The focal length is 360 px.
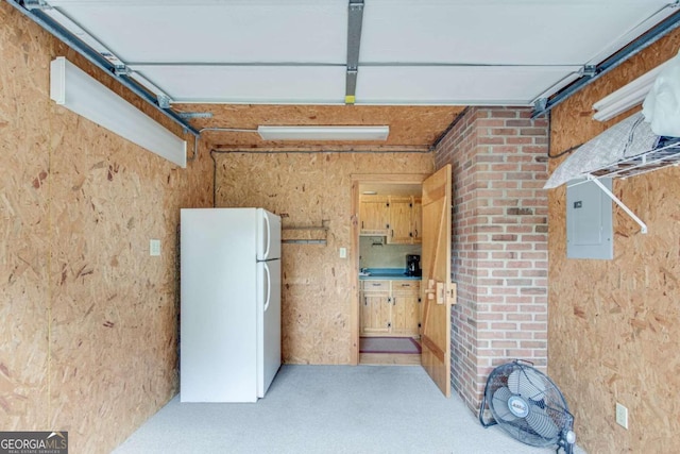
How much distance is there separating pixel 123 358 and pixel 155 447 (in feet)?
1.96

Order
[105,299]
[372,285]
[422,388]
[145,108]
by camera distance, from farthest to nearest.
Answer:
[372,285] > [422,388] > [145,108] > [105,299]

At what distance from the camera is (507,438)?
2404mm

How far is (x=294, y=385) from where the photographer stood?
3.30m

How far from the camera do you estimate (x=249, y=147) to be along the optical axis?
392cm

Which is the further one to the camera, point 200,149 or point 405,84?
point 200,149

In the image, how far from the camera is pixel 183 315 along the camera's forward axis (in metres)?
2.95

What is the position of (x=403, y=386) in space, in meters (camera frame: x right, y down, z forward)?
(0.58, 1.46, 3.28)

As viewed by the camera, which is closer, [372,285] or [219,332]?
[219,332]

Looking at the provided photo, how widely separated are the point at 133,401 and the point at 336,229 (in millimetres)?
2353

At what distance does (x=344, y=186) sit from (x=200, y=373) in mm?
2276

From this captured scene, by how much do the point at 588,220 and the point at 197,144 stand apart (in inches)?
129

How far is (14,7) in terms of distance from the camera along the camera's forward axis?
5.06 feet

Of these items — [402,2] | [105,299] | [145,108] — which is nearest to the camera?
[402,2]

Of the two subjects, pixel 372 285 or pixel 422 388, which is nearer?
pixel 422 388

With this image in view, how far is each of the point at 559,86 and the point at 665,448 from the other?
1972 millimetres

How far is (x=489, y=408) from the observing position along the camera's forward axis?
260cm

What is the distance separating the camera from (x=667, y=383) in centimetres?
163

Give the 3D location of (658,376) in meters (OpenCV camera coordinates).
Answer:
(1.50, 0.70, 1.68)

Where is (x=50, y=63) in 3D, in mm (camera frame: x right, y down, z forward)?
(-1423, -804, 1755)

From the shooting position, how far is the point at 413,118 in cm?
300

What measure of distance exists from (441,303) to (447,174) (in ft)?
3.60

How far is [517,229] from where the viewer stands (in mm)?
2646
